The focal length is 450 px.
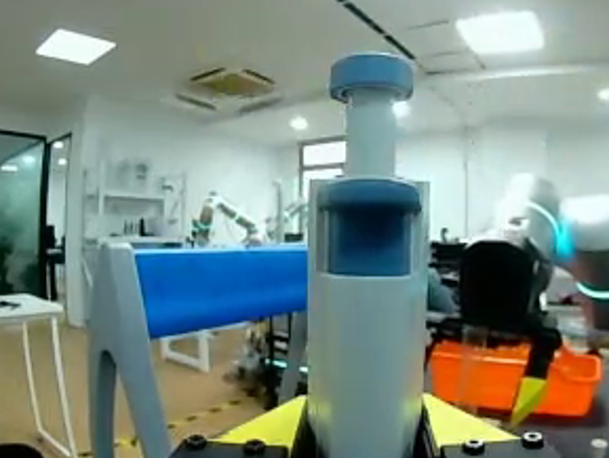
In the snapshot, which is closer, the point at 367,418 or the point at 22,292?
the point at 367,418

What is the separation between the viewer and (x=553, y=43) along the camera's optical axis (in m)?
3.06

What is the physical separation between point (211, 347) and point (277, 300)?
380.3 cm

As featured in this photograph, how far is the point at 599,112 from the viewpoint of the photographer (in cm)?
437.1

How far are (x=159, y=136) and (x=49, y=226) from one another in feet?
6.54

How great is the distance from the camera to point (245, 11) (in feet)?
9.63

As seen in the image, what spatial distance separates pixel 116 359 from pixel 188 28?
11.230ft

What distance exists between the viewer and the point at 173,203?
5.25 metres

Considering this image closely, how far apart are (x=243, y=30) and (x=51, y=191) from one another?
3.79 m

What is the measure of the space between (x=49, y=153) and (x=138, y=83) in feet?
6.49

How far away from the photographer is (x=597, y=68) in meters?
3.19

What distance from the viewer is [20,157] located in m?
5.02

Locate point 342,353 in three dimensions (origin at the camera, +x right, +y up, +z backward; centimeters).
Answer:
(0.7, -2.3, -8.0)

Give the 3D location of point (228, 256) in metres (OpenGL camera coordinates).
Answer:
(-0.068, -0.024, -0.398)

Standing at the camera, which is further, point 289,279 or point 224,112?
point 224,112

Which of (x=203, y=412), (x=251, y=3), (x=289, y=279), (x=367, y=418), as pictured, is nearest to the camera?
(x=367, y=418)

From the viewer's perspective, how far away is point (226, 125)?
5.86 m

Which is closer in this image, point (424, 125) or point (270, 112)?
point (270, 112)

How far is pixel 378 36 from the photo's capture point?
334.1 centimetres

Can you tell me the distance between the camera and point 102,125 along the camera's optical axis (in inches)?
182.48

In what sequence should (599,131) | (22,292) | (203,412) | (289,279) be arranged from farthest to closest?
(22,292)
(599,131)
(203,412)
(289,279)

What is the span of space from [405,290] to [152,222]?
525.4cm

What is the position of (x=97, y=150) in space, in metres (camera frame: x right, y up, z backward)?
(-2.340, 0.864, -4.610)
